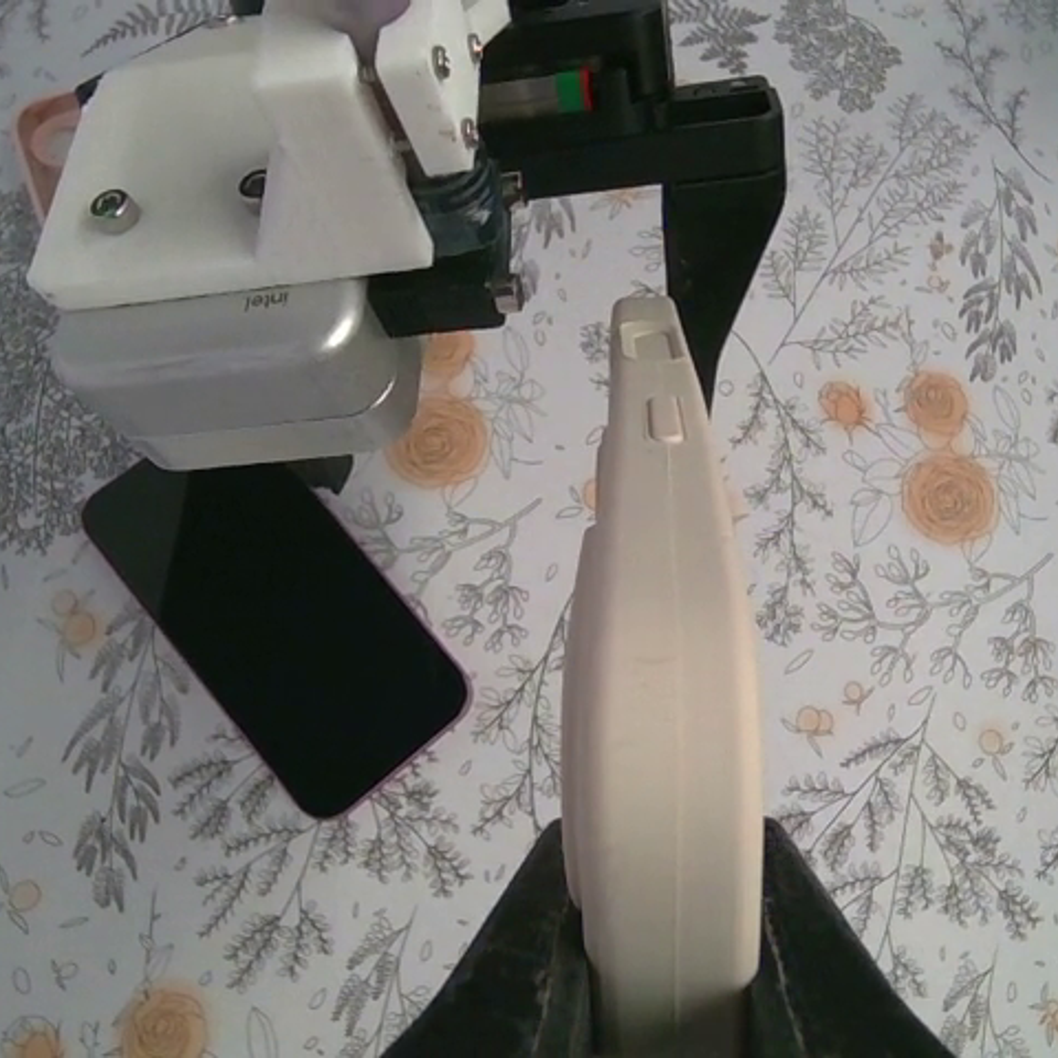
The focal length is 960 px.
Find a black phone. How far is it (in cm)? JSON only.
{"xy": [333, 677], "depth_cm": 33.2}
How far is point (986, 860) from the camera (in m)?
0.34
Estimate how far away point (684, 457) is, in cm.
8.3
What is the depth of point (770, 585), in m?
0.36
